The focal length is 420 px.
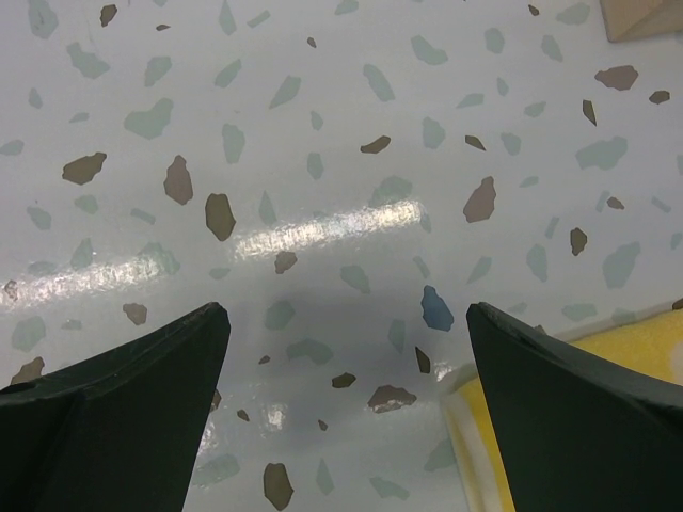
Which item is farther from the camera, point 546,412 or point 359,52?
point 359,52

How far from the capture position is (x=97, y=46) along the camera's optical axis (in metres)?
0.178

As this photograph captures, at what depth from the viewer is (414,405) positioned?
7.27 inches

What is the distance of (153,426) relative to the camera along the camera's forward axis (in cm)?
9.5

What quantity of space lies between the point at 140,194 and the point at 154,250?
2.4 centimetres

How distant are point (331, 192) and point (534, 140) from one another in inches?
3.79

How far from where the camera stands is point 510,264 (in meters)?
0.189

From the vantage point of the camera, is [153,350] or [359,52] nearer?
[153,350]

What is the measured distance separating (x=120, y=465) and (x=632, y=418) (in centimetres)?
9.2

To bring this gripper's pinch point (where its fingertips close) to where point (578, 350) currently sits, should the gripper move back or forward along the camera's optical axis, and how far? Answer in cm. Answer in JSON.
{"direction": "back", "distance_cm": 5.1}

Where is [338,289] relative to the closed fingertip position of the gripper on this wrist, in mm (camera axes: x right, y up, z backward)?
(-3, 6, -34)

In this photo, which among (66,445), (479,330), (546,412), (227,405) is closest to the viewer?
(66,445)

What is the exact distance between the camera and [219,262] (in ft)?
0.591

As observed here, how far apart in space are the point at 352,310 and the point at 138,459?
0.354 ft

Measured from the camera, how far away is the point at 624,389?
0.240ft

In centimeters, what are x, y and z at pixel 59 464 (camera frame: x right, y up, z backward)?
(-4.6, -3.2, -6.5)

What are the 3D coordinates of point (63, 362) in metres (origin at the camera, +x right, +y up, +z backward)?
(-0.120, -0.042, -0.174)

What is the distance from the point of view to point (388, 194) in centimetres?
18.6

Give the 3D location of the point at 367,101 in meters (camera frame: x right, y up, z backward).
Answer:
(0.008, 0.071, -0.186)

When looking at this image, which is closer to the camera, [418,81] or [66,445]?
[66,445]

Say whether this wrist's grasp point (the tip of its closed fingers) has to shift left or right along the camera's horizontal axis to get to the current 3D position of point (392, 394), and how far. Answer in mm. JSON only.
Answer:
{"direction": "right", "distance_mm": 20}

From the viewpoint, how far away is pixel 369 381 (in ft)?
0.602

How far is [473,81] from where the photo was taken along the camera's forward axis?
0.623 feet

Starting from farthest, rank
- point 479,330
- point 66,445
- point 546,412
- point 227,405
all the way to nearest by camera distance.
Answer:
point 227,405, point 479,330, point 546,412, point 66,445

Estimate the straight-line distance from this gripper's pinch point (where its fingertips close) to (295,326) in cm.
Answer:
4.1

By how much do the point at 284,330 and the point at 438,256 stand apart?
0.075 m

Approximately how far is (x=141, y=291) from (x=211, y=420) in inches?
2.47
